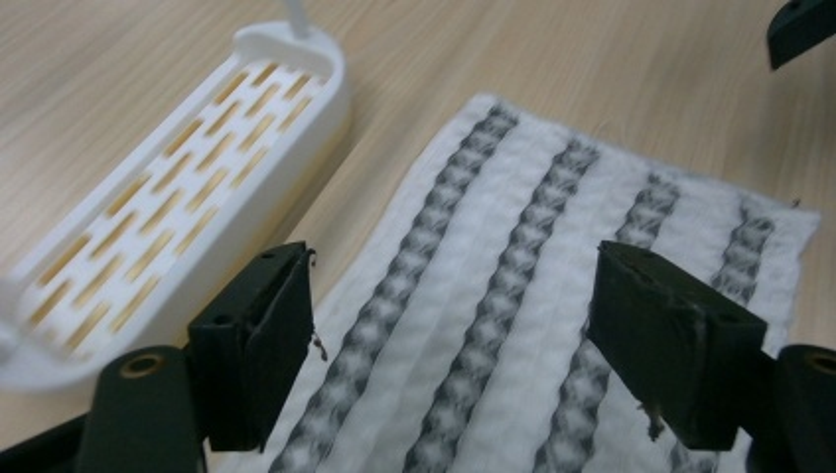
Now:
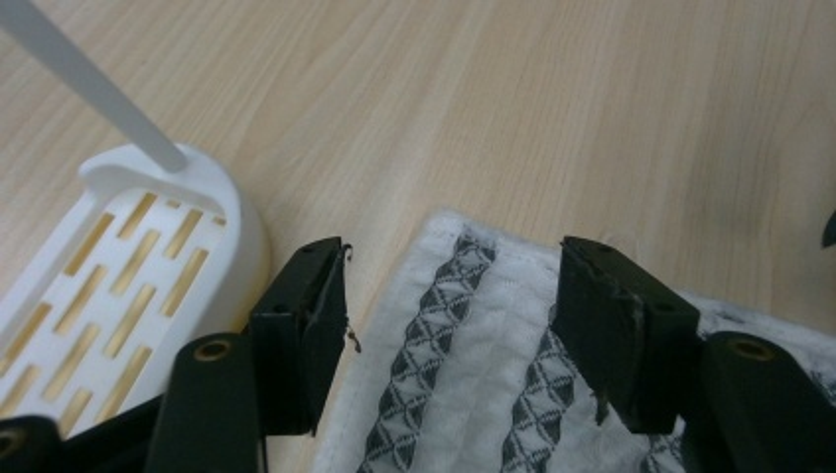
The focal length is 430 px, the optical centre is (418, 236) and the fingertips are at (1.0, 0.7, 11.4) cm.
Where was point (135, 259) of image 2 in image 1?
[260, 100]
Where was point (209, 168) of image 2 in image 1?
[326, 40]
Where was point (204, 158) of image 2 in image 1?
[323, 34]
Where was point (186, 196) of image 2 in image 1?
[303, 61]
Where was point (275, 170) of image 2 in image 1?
[361, 64]
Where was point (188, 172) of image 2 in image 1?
[311, 40]
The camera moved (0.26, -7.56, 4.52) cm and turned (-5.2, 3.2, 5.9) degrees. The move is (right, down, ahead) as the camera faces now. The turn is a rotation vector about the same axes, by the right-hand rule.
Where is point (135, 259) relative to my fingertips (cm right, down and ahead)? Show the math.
Match in image 1: (260, 100)
Lens distortion: small
Without the rotation = (260, 100) rotated by (5.2, -3.2, -5.9) degrees = (210, 71)
Shift in y = 71 - 259 = -188 px
Pixels from centre = 71 - 236 = -165 px
Depth = (focal length * move down - pixels from centre * move ahead) / shift = (430 * (-7.56) - (-165) * 4.52) / (-188) = (-3250.8 - (-745.8)) / (-188) = -2505 / (-188) = 13.3 cm
Right of the camera = (x - centre x) * depth / focal length = (135 - 418) * 13.3 / 430 = -8.8 cm
Down from the camera = (y - centre y) * depth / focal length = (259 - 236) * 13.3 / 430 = 0.7 cm
From the fingertips = (right, down, depth) - fingertips = (-8.8, 0.7, 13.3) - (1.0, 0.7, 11.4) = (-9.8, 0.0, 1.9) cm
If I closed now, would that point be between the fingertips? no
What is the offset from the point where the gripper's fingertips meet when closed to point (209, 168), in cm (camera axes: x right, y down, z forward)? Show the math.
Match in image 1: (326, 40)
Lens distortion: small
Without the rotation = (326, 40) rotated by (5.2, -3.2, -5.9) degrees = (272, 0)
Shift in y = 0 - 168 = -168 px
Pixels from centre = 0 - 236 = -236 px
Depth = (focal length * move down - pixels from centre * move ahead) / shift = (430 * (-7.56) - (-236) * 4.52) / (-168) = (-3250.8 - (-1066.72)) / (-168) = -2184.08 / (-168) = 13.0 cm
Right of the camera = (x - centre x) * depth / focal length = (209 - 418) * 13.0 / 430 = -6.3 cm
Down from the camera = (y - centre y) * depth / focal length = (168 - 236) * 13.0 / 430 = -2.1 cm
From the fingertips = (right, down, depth) - fingertips = (-6.3, -2.1, 13.0) - (1.0, 0.7, 11.4) = (-7.3, -2.8, 1.6) cm
If I closed now, would that point be between the fingertips? no
